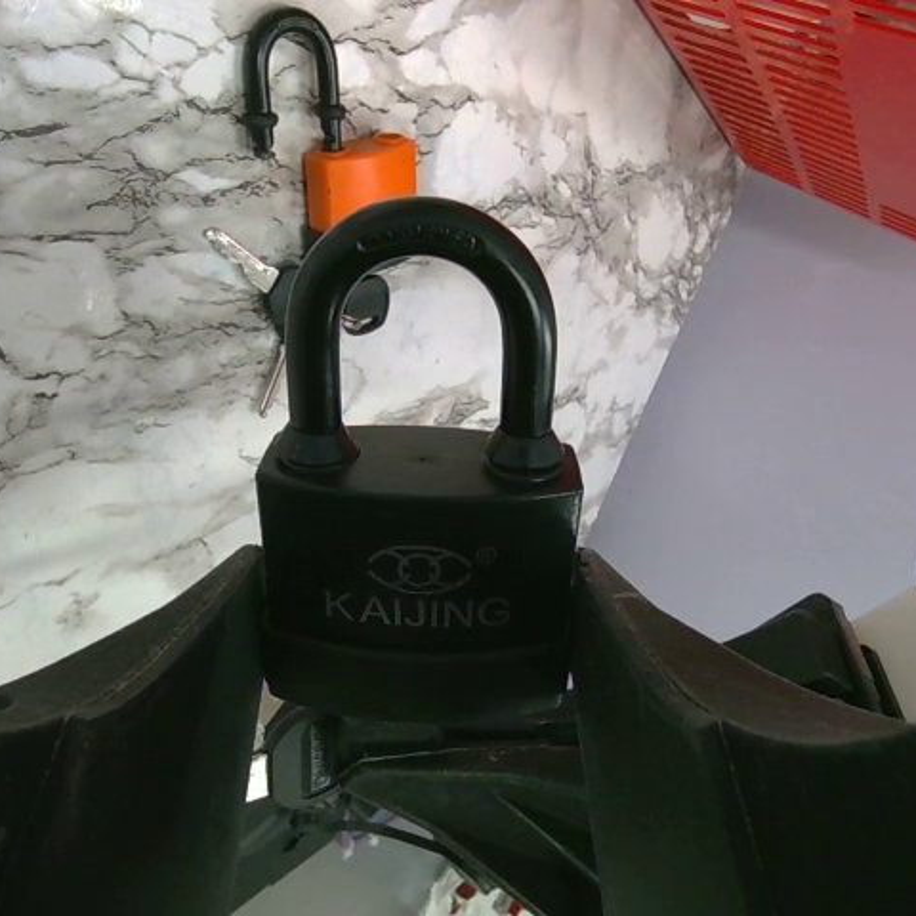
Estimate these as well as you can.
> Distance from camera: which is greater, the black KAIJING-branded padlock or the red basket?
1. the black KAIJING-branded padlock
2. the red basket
2. the red basket
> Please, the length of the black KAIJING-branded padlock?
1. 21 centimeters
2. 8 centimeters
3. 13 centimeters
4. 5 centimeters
2. 8 centimeters
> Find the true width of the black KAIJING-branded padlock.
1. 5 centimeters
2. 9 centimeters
1. 5 centimeters
